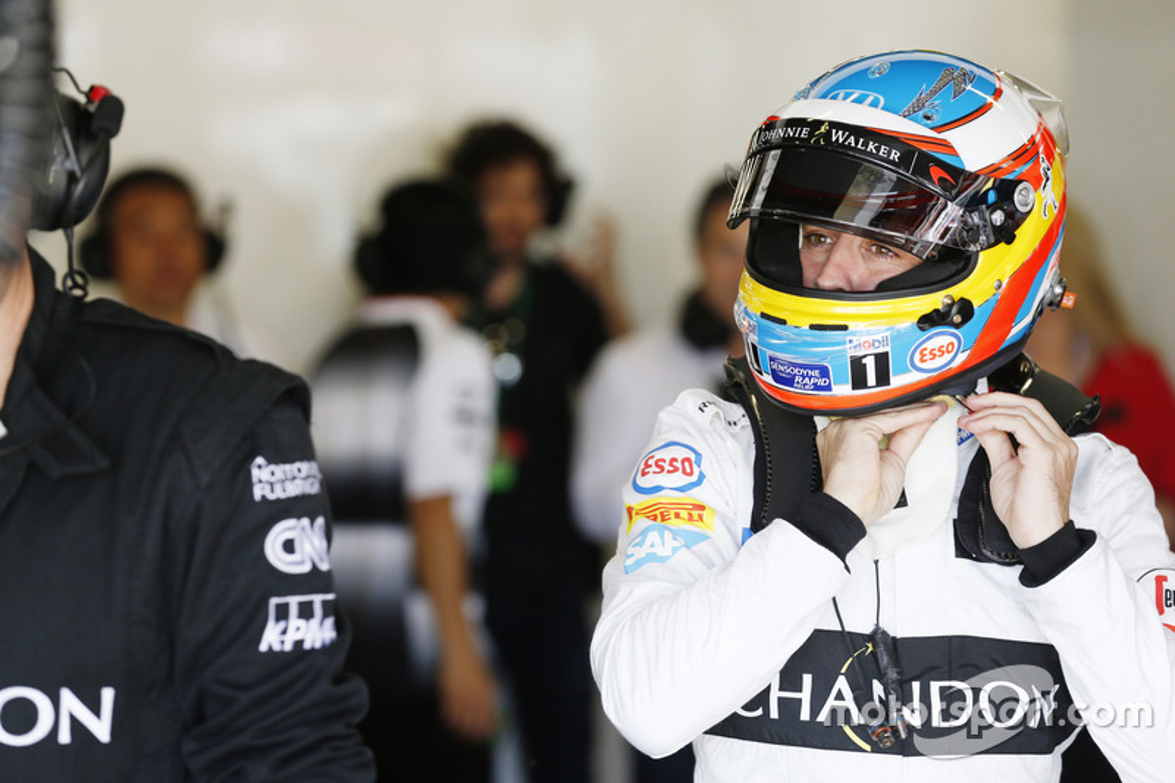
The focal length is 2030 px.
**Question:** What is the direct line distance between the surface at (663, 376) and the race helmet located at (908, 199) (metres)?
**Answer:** 1.19 m or so.

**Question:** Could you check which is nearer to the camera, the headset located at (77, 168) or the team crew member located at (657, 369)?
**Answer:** Looks like the headset.

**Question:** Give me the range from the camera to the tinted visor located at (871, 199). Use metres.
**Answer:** 1.66 m from the camera.

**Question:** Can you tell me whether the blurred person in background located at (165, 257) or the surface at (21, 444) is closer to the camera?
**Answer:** The surface at (21, 444) is nearer the lens.

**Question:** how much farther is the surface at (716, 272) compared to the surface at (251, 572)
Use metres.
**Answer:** Just about 1.29 m.

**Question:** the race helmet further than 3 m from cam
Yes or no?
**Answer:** no

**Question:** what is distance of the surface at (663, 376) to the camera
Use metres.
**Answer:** The camera is 2.83 m from the surface at (663, 376).

